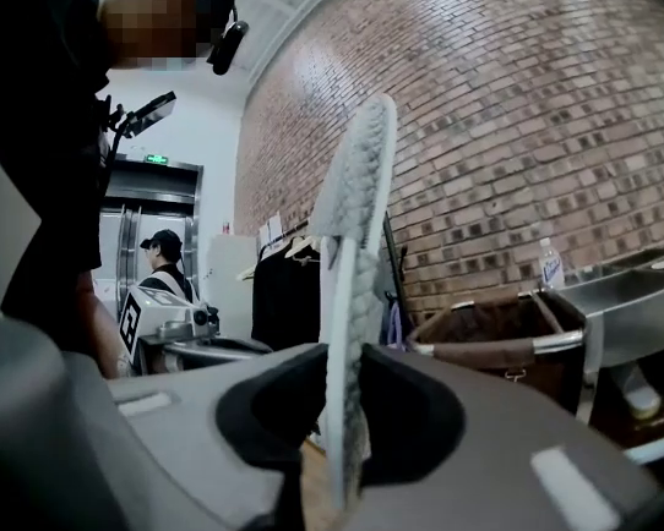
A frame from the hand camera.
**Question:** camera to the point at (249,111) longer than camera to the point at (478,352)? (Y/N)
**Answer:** Y.

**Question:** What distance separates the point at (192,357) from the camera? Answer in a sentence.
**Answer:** The distance between the lens and the point at (192,357) is 14 centimeters.

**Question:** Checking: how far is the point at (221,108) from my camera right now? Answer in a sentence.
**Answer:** The camera sees the point at (221,108) at a depth of 260 centimeters.

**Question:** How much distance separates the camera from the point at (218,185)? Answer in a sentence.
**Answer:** Measured from the camera, the point at (218,185) is 256 centimeters away.

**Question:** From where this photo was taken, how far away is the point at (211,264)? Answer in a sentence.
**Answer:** The point at (211,264) lies at roughly 174 centimeters from the camera.

